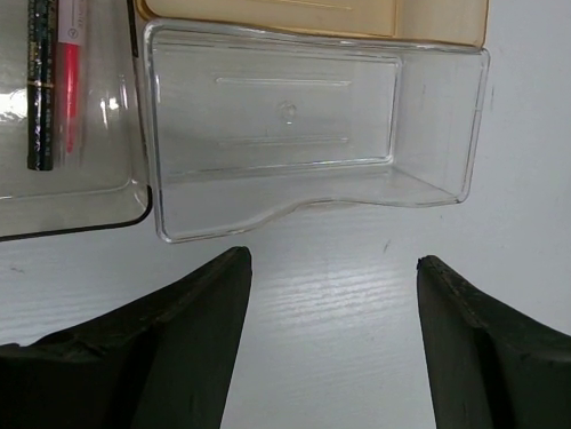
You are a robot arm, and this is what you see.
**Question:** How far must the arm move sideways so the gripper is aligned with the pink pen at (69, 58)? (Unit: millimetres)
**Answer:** Something like 114 millimetres to the left.

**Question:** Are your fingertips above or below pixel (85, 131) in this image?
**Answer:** In the image, the fingertips are below pixel (85, 131).

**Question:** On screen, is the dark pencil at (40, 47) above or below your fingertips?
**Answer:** The dark pencil at (40, 47) appears above the fingertips in the picture.

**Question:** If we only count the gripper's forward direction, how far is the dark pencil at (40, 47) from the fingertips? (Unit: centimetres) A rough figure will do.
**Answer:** 8 centimetres ahead.

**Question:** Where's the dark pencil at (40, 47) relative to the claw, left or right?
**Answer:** For the dark pencil at (40, 47), it's left.

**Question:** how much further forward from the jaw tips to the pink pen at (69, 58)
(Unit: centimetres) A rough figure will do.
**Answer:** Approx. 9 centimetres.

